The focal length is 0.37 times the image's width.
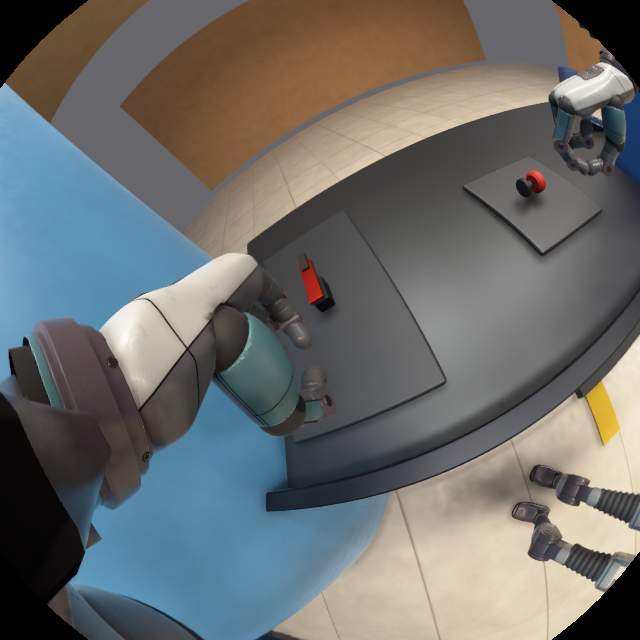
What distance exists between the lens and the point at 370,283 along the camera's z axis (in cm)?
51.1

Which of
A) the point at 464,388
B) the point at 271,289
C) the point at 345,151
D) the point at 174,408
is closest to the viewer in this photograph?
the point at 174,408

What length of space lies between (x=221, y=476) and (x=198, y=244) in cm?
475.7

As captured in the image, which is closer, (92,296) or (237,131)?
(92,296)

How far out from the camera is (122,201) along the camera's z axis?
0.37 metres

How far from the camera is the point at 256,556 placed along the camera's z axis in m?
0.27

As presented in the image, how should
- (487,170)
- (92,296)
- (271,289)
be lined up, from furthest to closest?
1. (487,170)
2. (92,296)
3. (271,289)

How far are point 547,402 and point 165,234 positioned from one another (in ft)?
2.69

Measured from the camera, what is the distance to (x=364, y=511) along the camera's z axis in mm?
693

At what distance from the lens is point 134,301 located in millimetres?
67

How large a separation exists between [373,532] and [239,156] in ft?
26.48

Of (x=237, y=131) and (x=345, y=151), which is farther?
(x=237, y=131)

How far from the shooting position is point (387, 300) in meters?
0.47

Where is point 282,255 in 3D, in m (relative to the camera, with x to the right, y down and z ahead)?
(-0.118, -0.204, 0.727)

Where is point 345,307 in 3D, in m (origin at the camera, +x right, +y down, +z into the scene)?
(0.056, -0.027, 0.516)

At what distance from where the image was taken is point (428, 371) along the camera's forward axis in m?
0.37

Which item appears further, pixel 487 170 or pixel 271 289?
pixel 487 170

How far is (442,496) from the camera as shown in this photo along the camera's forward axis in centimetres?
85.0

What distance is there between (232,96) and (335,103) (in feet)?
9.64

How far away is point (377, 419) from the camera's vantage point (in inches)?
15.44

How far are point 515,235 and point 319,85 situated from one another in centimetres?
751.8

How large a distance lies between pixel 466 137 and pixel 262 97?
690.9 centimetres

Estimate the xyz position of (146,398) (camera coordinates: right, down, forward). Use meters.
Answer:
(-0.050, 0.023, 0.053)
